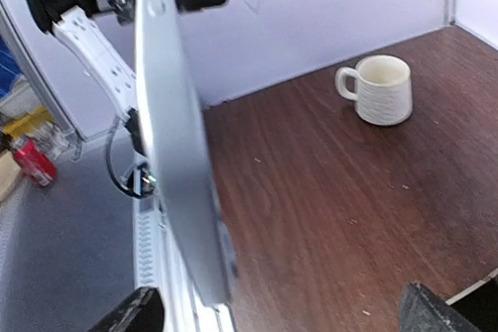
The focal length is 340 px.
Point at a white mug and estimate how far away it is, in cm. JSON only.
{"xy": [382, 88], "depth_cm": 52.3}
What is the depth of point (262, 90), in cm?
73.6
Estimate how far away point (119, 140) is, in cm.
70.4
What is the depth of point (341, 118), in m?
0.61
